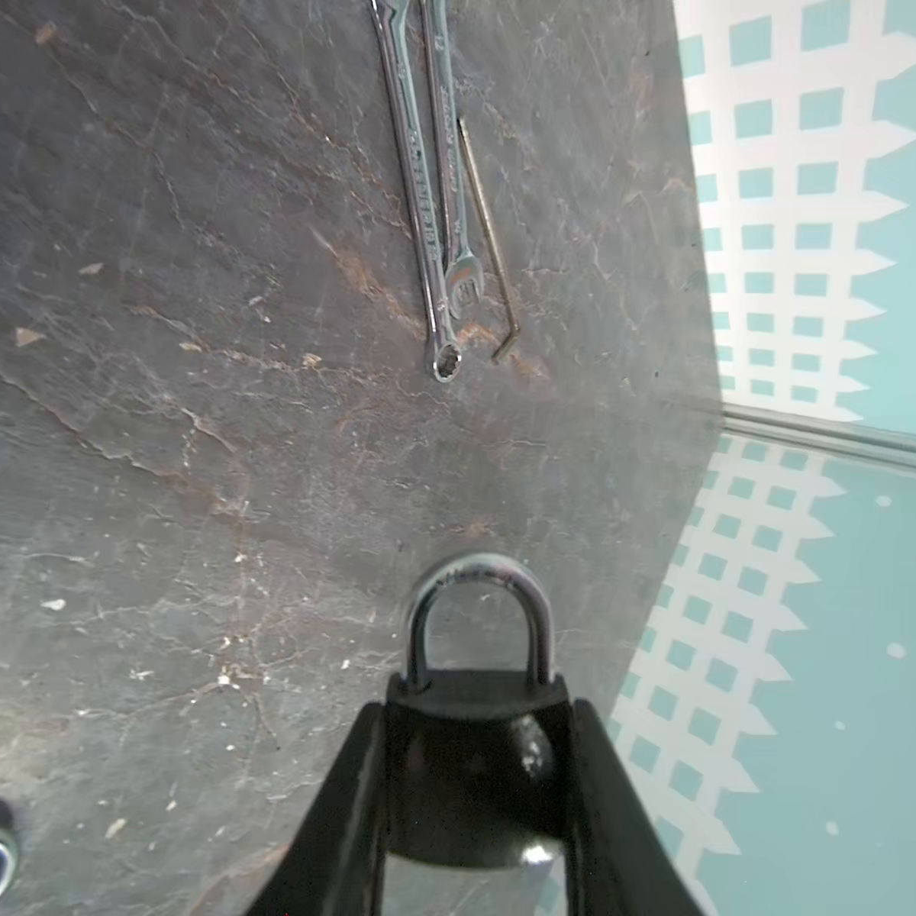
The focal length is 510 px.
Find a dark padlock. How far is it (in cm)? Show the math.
Location: (477, 727)
Endpoints: (385, 710), (570, 710)
Apparent size = 570 - 385 = 185 px
Actual size: about 3.2 cm
Depth = focal length * actual size / apparent size = 510 * 3.2 / 185 = 8.8 cm
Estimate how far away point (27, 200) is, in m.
0.14
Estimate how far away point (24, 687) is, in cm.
15.7
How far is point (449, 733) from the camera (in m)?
0.08
